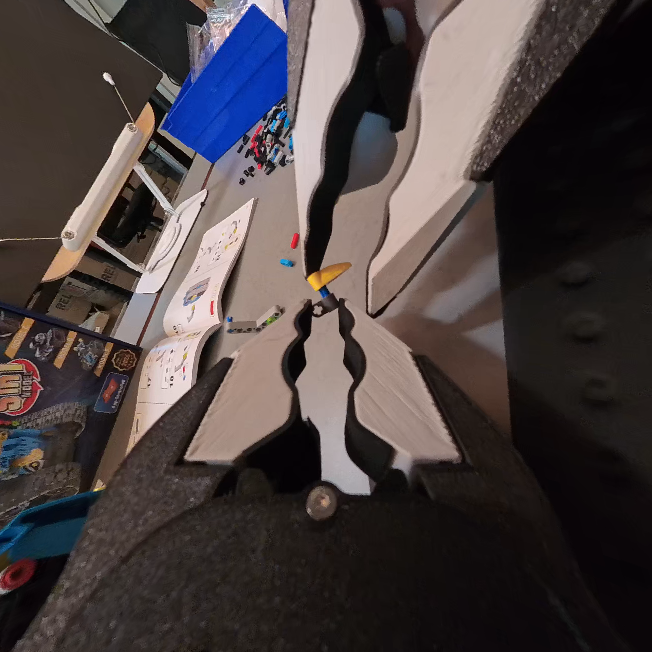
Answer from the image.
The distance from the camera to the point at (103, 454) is 14.4 inches.
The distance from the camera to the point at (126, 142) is 15.9 inches.
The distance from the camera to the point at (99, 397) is 14.6 inches.
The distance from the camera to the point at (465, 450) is 2.6 inches.
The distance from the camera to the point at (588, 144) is 4.6 inches.
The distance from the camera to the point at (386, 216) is 3.8 inches.
